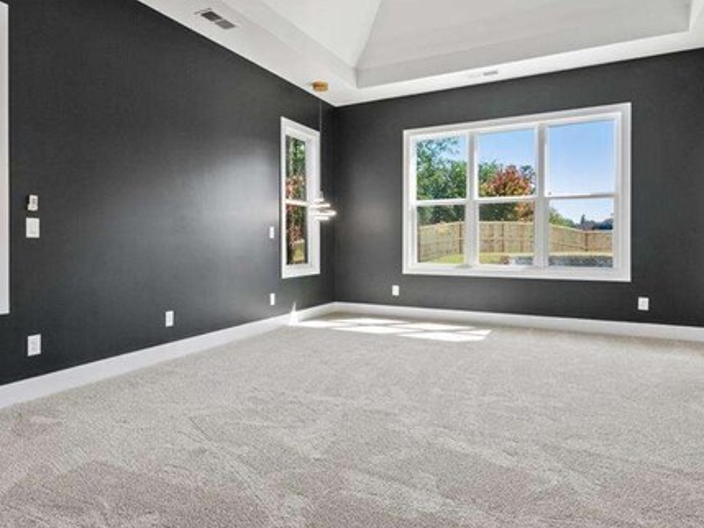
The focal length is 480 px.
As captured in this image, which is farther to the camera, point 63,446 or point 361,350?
point 361,350

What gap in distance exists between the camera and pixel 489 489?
2.06m

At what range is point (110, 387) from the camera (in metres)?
3.20

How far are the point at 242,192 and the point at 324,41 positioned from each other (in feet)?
6.07

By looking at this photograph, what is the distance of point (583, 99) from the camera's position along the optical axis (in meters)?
5.52

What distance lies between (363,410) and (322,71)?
3863 mm

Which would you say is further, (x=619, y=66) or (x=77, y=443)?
(x=619, y=66)

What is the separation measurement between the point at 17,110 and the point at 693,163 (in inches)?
234

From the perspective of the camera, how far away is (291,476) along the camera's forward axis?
2.08 m

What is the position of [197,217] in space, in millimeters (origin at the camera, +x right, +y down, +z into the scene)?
(-1433, -432, 4327)

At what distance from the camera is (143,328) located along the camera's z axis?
12.4ft

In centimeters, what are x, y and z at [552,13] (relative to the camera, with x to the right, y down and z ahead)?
(193, -245, 487)

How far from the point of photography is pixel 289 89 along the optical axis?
5753mm

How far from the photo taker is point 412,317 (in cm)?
647

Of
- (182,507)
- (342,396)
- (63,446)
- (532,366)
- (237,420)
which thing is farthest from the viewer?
(532,366)

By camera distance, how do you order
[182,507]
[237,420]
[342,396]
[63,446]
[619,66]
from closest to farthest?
[182,507] → [63,446] → [237,420] → [342,396] → [619,66]

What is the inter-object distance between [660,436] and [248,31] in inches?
166

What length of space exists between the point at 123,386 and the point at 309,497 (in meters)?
1.94

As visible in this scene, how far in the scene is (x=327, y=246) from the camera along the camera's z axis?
6741mm

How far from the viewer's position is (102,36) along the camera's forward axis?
3365 millimetres

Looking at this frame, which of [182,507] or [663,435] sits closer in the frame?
[182,507]

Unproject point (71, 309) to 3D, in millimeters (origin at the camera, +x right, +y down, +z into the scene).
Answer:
(-1957, 315, 3195)

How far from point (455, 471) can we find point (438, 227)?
14.8 feet
